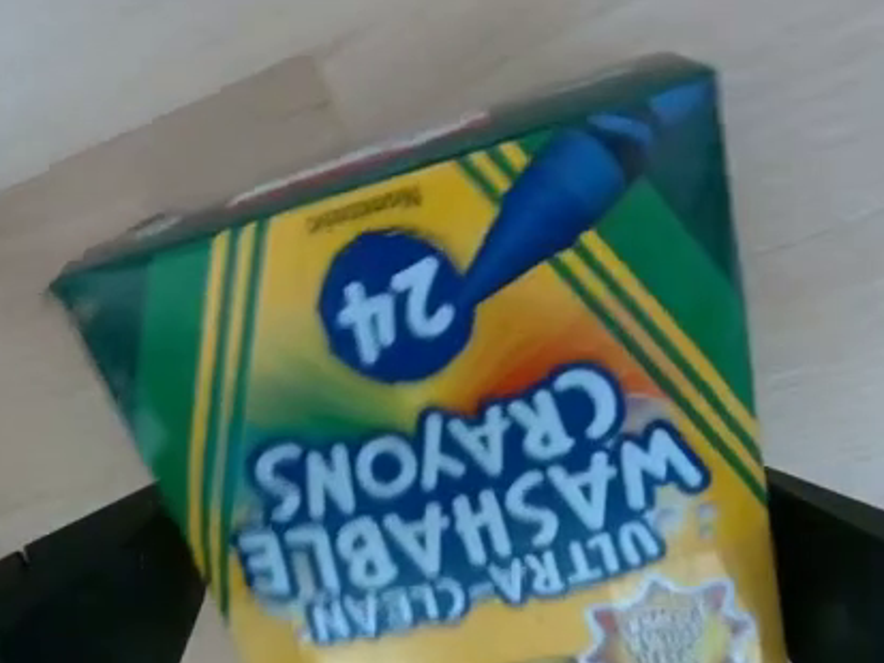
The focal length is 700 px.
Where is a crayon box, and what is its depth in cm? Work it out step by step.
Position in the image: (454, 415)
Opposite edges: (160, 481), (753, 405)
Size in pixels = √((753 - 160)² + (481 - 405)²) = 598 px
Physical size ≈ 6.9 cm
Depth = focal length · physical size / size in pixels = 700 · 6.9 / 598 = 8.1 cm
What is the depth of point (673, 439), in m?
0.08
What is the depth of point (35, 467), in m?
0.13
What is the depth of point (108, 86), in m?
0.10
